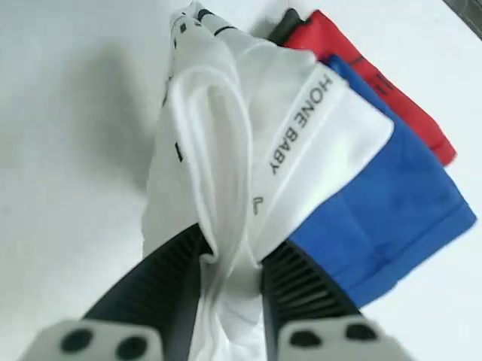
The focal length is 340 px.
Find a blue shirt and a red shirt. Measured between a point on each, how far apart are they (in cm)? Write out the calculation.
Blue shirt: at (384, 219), depth ≈ 28.1 cm
Red shirt: at (364, 74), depth ≈ 27.1 cm
Offset in the image plane ≈ 11.8 cm
Depth offset = 28.1 - 27.1 = 1.0 cm
Straight-line distance = √(offset in the image plane² + depth offset²) = √(11.8² + 1.0²) = 11.8 cm
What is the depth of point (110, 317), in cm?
8.3
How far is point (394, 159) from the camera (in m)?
0.27
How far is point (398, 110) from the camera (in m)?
0.28
